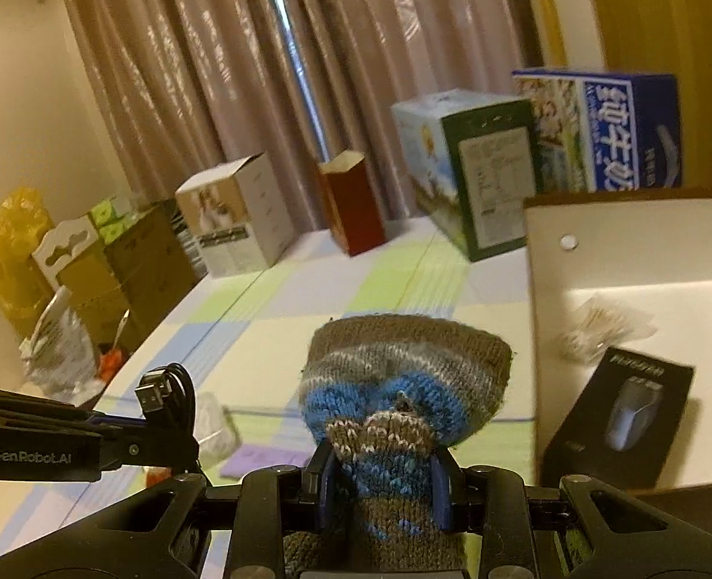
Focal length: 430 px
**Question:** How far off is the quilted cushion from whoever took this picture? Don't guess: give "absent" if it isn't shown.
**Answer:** absent

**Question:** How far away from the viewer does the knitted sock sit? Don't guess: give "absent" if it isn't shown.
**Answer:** approx. 137 millimetres

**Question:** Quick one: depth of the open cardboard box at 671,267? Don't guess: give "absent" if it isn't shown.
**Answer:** approx. 396 millimetres

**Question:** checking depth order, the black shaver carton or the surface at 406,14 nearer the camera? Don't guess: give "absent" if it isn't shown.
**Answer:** the black shaver carton

